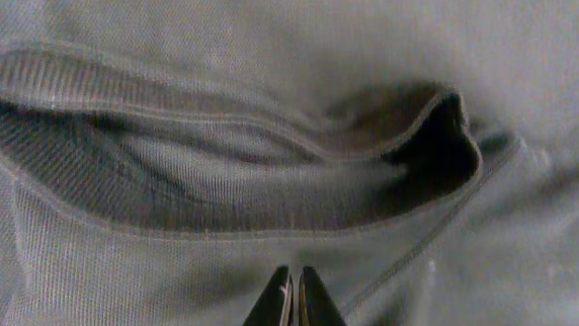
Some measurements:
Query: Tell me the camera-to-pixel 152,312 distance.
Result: approximately 12cm
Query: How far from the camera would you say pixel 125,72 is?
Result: approximately 10cm
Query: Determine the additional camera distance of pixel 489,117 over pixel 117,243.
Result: approximately 4cm
